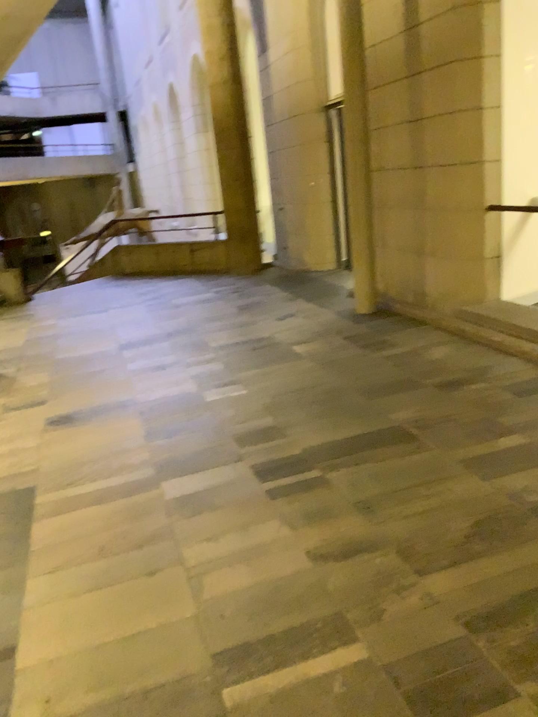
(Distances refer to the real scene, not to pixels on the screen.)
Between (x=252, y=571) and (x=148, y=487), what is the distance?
0.91 m

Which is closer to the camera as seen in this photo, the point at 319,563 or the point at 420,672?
the point at 420,672

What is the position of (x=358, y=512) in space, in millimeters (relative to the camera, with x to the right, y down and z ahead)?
(387, 689, 2539)

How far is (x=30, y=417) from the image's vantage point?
408 centimetres

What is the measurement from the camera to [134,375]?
15.4ft

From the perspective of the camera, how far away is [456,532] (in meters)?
2.32

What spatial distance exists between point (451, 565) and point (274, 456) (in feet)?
3.96

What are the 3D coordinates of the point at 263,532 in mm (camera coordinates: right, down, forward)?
(-18, 754, 2477)

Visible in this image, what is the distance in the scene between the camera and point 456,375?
392cm

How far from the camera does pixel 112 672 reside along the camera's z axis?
1846 mm

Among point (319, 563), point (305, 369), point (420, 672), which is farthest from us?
point (305, 369)

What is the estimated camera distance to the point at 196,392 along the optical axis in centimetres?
422

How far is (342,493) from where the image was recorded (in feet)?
8.91

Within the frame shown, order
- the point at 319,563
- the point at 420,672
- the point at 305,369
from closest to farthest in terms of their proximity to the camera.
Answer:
1. the point at 420,672
2. the point at 319,563
3. the point at 305,369

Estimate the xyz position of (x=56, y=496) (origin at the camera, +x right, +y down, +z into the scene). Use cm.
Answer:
(-106, 73, 298)

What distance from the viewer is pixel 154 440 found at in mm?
3521

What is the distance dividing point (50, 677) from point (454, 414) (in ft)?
7.83

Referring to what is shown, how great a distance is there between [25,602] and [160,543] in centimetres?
54

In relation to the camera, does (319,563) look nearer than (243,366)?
Yes

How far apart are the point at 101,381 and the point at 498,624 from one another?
3.50 m

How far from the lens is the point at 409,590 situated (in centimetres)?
203

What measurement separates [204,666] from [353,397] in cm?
220
